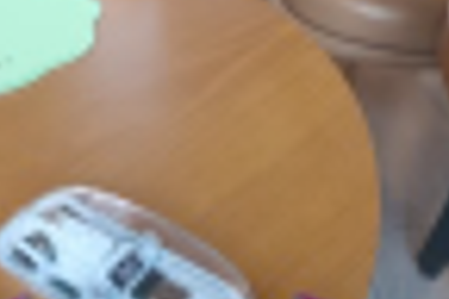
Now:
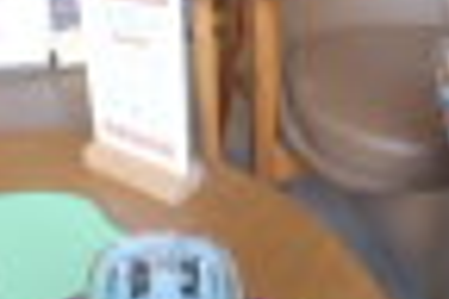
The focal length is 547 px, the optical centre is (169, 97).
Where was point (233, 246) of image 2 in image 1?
[194, 15]
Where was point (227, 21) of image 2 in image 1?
out of view
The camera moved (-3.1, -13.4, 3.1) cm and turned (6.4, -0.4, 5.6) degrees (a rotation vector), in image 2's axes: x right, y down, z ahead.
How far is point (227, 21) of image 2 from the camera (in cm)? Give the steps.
In image 1: out of view, so can't triangulate
Estimated depth ≈ 107.3 cm
